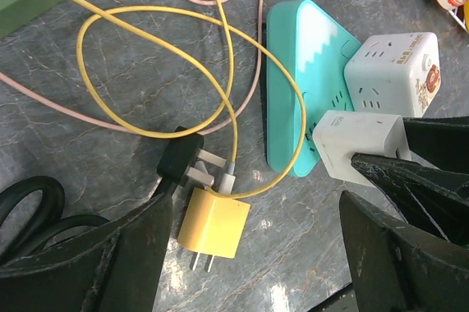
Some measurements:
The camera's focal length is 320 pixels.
### In the picture, is moving to the white cube socket located at 342,135 from the centre a move towards or away from the left edge?
away from

### If a printer prints this photo starting from its top edge, which of the white cube socket located at 342,135 or the teal mountain-shaped power strip located at 314,47 gets printed first?
the teal mountain-shaped power strip

